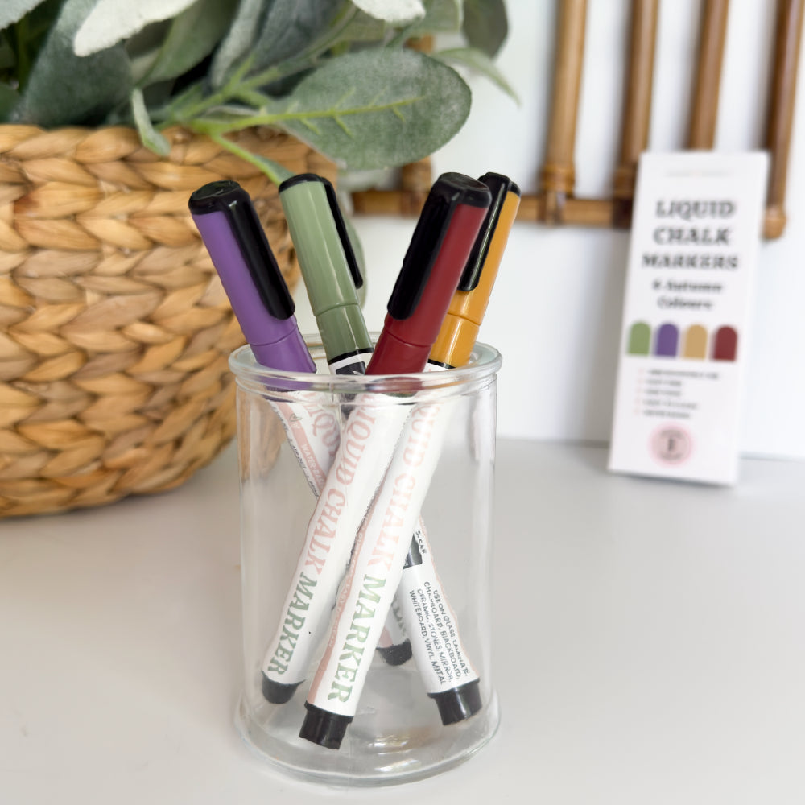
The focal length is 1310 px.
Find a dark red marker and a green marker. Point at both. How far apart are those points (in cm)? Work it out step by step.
Dark red marker: at (431, 273), depth ≈ 29.8 cm
Green marker: at (328, 270), depth ≈ 31.9 cm
Gap in the image plane ≈ 2.5 cm
Depth gap = 31.9 - 29.8 = 2.1 cm
Distance = √(gap in the image plane² + depth gap²) = √(2.5² + 2.1²) = 3.3 cm
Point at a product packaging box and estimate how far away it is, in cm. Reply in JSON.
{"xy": [688, 315], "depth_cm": 56.0}
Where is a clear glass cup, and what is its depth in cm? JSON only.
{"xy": [368, 567], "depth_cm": 31.3}
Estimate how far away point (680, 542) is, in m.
0.48
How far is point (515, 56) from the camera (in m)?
0.58
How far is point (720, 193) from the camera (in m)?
0.55
